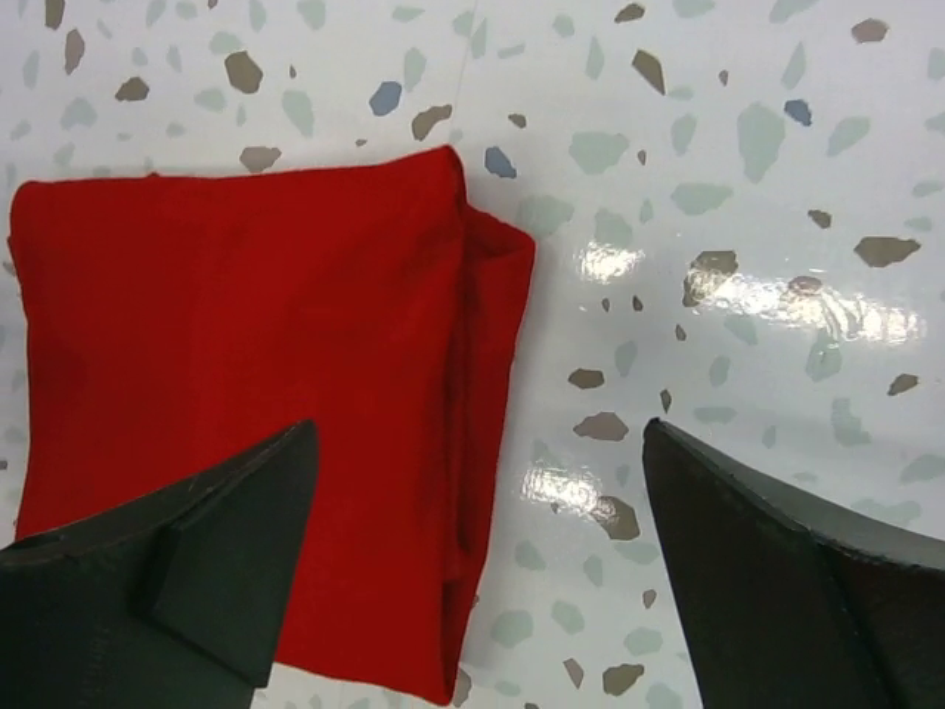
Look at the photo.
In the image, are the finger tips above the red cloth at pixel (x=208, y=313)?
No
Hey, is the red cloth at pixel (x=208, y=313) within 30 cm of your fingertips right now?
Yes
